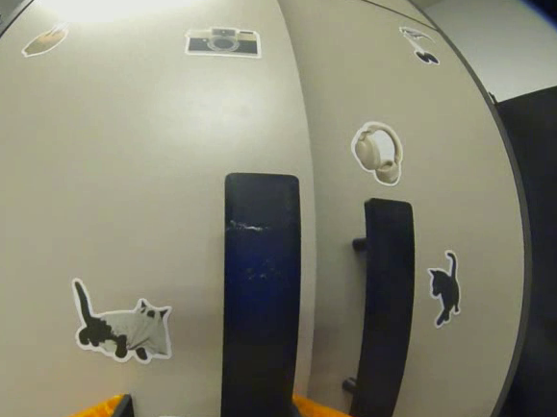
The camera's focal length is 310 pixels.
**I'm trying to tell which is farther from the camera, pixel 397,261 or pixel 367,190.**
Pixel 367,190

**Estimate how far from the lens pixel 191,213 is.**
14.7 centimetres

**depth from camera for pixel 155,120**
15.7 centimetres

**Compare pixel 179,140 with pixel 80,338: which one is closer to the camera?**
Pixel 80,338

